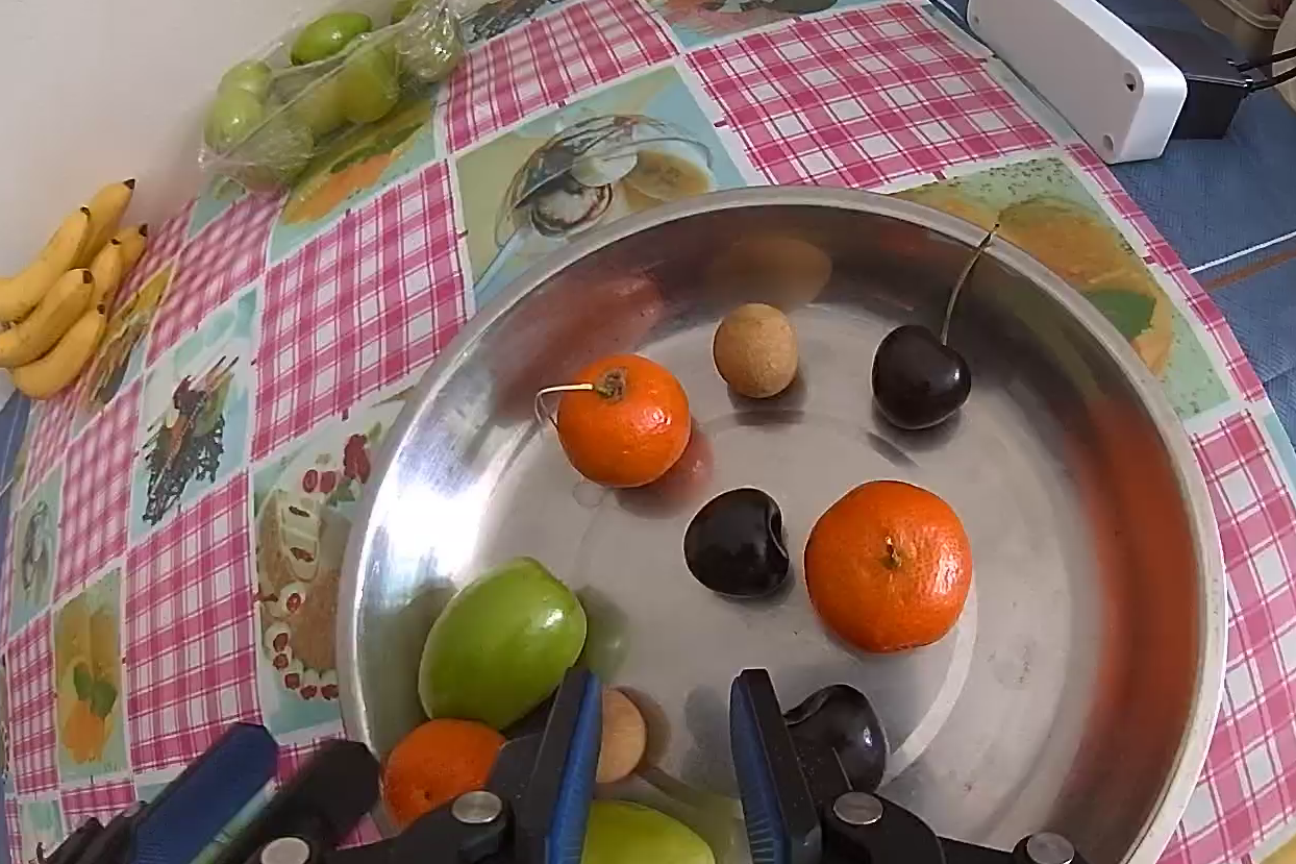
<question>For a two-finger grasp, how wide is the dark fruit seen at (737, 538)?</question>
<answer>1.0 inches</answer>
<question>camera to the dark fruit seen at (737, 538) distance pls</question>
<answer>6.1 inches</answer>
<question>What's the camera depth reading for the stem seen at (968, 265)?</question>
<answer>6.0 inches</answer>
